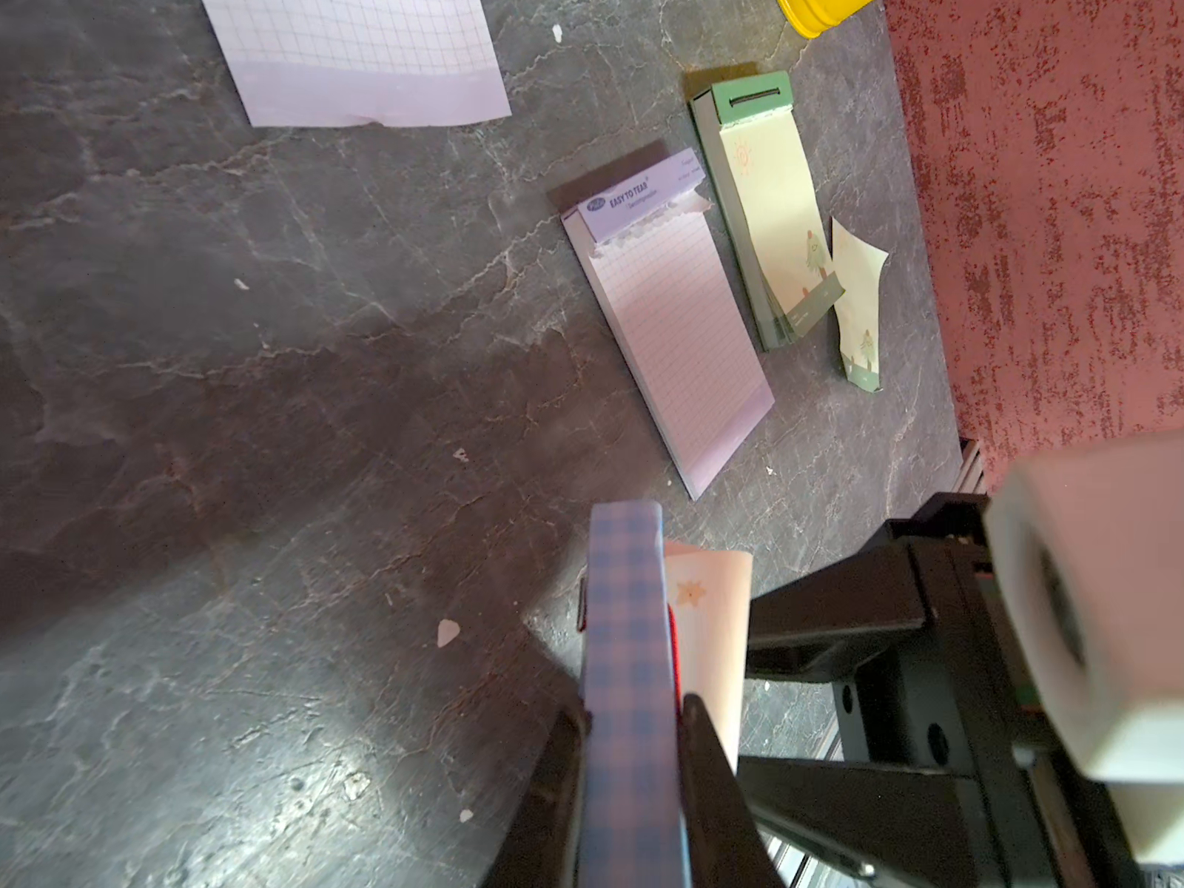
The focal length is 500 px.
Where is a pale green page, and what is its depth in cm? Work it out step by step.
Position in the image: (860, 260)
Endpoints: (860, 240), (863, 388)
Apparent size = √((863 − 860)² + (388 − 240)²) = 148 px
Physical size ≈ 11.8 cm
Depth = focal length × physical size ÷ apparent size = 500 × 11.8 ÷ 148 = 39.9 cm
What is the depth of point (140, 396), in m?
0.129
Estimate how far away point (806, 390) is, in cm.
36.1
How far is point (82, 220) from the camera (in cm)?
12.3
